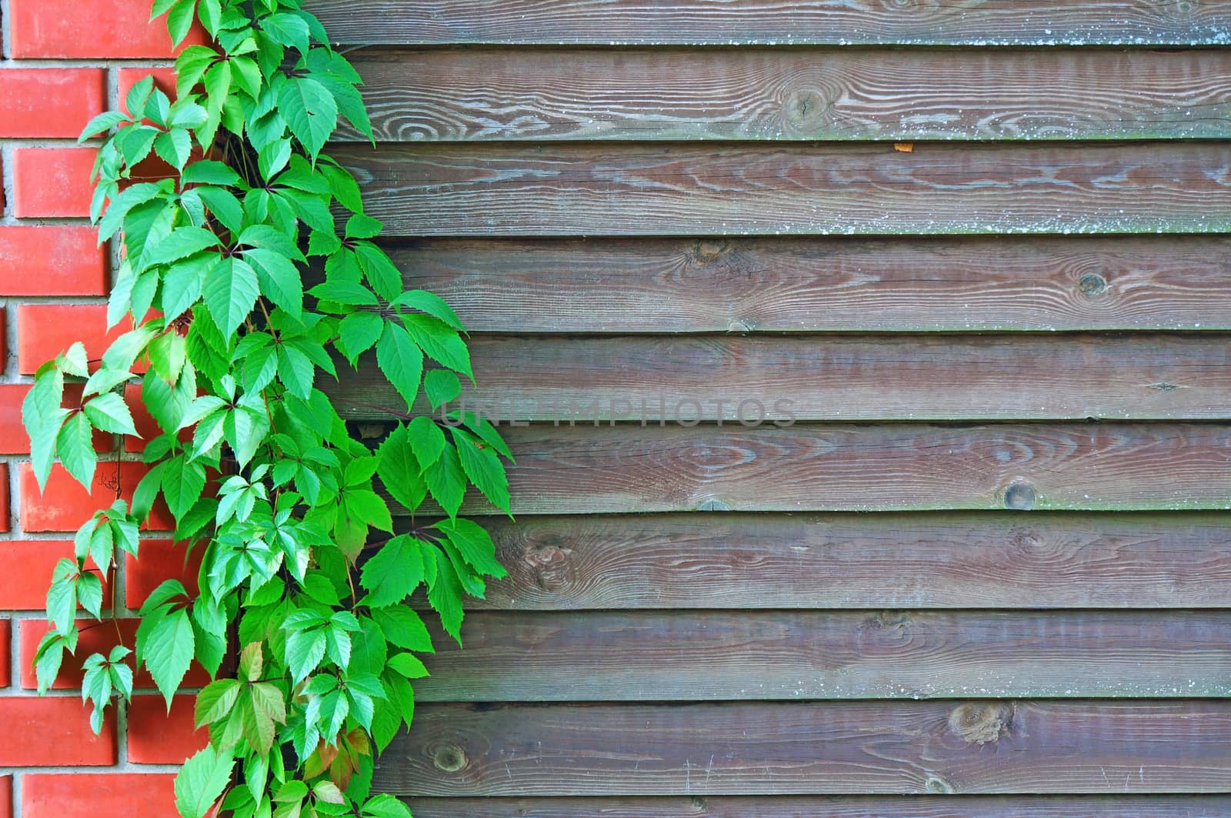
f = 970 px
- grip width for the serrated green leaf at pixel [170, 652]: 2 inches
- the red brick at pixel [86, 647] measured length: 9 inches
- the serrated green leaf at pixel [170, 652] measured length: 5 inches
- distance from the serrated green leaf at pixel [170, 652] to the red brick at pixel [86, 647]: 5 inches
